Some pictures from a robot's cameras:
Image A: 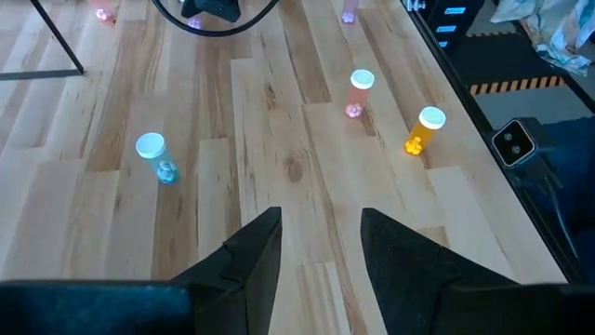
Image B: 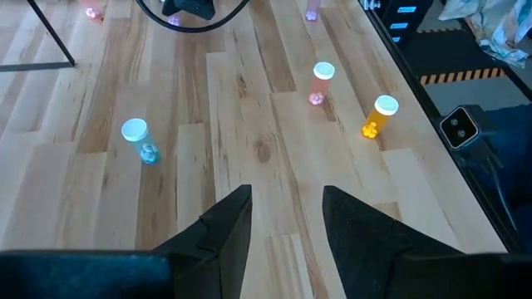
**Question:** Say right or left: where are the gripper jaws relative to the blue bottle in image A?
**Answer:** right

